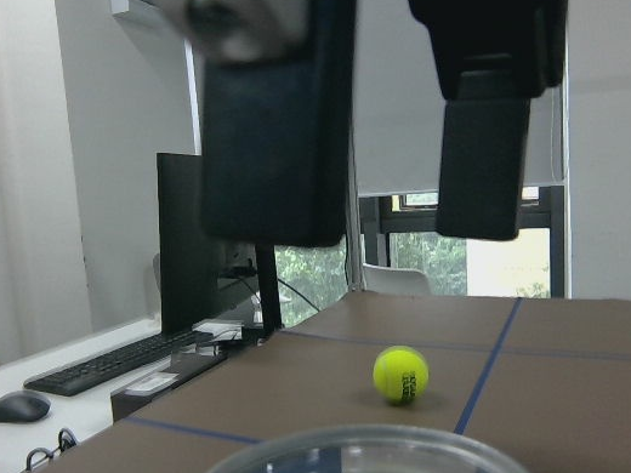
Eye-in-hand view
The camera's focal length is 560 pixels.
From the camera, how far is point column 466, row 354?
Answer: 0.874 metres
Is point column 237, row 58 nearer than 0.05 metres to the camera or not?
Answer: no
